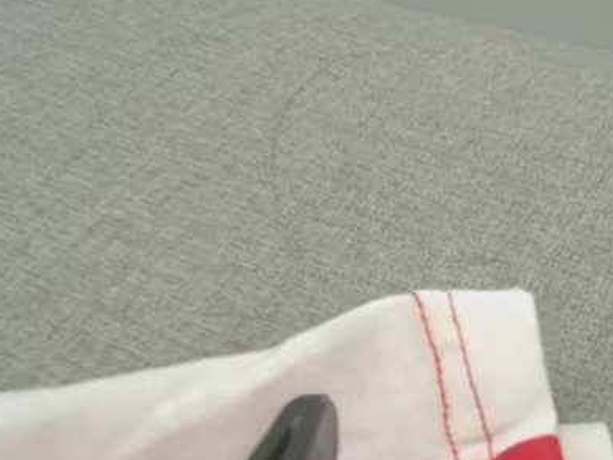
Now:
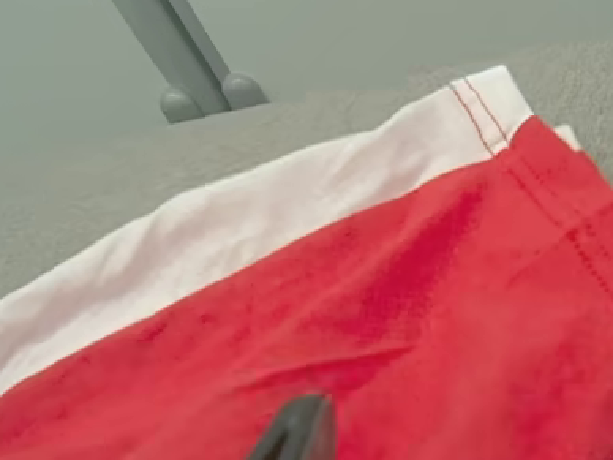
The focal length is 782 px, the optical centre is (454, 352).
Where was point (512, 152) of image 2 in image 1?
out of view
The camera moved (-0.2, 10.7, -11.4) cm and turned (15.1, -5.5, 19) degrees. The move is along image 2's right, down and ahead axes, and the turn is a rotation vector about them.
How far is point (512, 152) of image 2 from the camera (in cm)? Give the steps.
In image 1: out of view, so can't triangulate
Depth by eye ≈ 21.2 cm
